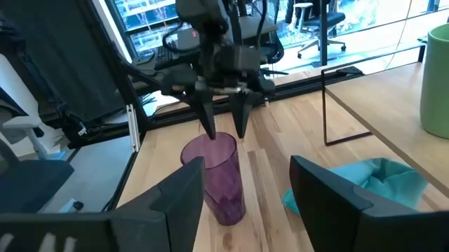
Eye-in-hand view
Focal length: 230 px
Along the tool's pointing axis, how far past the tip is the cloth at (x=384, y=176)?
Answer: 10.0 in
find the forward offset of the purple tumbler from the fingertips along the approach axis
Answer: 8.3 in
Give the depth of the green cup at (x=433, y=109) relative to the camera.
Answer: 11.0 in
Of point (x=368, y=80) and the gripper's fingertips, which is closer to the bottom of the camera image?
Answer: the gripper's fingertips
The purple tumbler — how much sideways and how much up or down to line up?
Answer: left 0.8 in, down 6.8 in
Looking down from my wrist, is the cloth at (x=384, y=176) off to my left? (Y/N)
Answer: N
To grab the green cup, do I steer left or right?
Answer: right
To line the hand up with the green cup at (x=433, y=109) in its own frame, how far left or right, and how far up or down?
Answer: right 9.5 in, down 0.8 in
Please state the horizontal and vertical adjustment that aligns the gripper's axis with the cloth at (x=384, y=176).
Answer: right 10.6 in, down 6.7 in
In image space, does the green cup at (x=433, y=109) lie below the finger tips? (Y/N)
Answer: N
